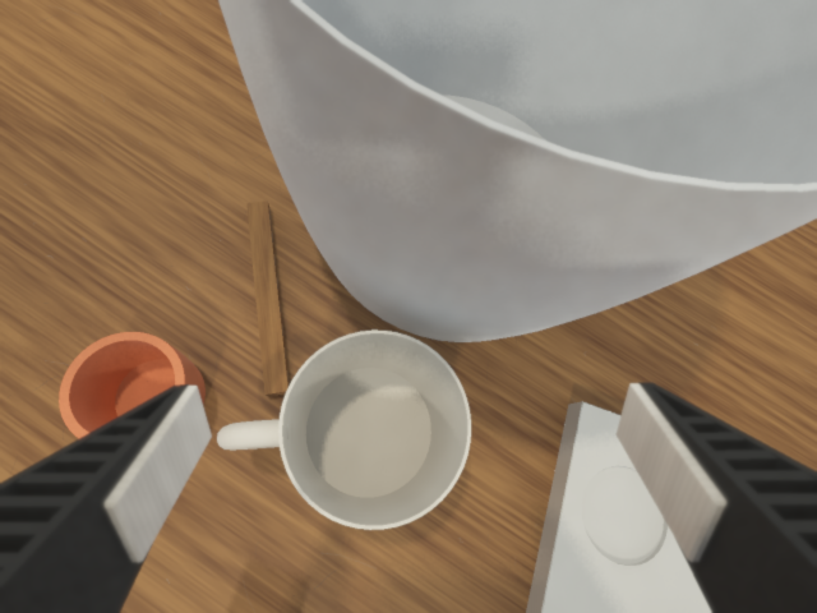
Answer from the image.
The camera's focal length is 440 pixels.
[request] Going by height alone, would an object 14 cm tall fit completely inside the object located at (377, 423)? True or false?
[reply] False
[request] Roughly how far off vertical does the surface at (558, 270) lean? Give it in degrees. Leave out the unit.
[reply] 2
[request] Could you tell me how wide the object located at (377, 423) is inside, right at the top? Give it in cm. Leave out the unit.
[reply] 7
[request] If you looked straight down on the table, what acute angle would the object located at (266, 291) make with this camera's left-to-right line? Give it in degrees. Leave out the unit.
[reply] 79
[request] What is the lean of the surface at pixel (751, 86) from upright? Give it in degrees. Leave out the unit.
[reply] 3
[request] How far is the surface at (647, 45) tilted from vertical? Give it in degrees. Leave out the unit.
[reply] 5
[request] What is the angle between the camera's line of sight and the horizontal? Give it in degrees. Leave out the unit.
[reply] 71
